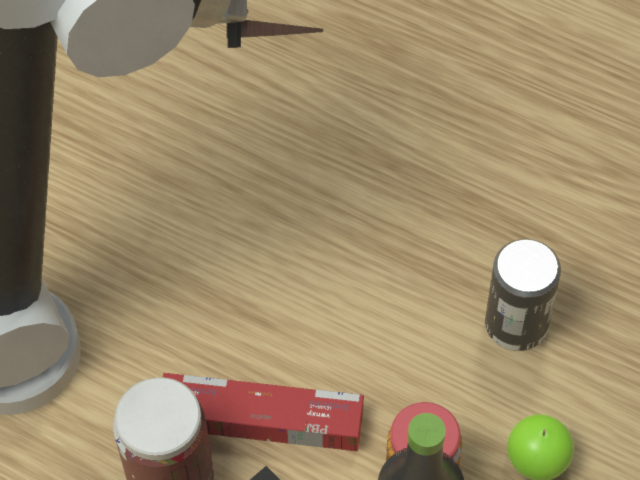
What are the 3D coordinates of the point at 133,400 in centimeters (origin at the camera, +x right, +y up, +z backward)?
(-17.1, -14.7, -154.5)

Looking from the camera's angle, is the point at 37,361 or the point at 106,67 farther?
the point at 37,361

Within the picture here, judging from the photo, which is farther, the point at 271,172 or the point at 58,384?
the point at 271,172

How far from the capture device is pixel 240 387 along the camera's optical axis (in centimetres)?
167.5

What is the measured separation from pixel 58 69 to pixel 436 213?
18.47 inches

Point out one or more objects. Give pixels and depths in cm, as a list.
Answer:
- jar (162, 432): 152.8 cm
- can (522, 294): 162.9 cm

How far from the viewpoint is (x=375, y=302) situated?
5.784ft

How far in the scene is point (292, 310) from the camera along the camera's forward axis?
69.25 inches

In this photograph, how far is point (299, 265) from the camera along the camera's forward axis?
1.787m

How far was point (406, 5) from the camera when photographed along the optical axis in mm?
1968

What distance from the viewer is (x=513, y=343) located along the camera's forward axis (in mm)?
1714

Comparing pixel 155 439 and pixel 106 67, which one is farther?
pixel 155 439

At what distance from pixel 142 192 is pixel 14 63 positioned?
1.770ft

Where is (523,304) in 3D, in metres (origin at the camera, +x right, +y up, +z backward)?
(0.199, -0.063, -1.643)

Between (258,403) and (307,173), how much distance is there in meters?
0.301

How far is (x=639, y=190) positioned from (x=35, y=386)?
2.232ft

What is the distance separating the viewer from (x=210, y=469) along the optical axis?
5.324 ft

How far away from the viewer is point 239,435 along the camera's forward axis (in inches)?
66.06
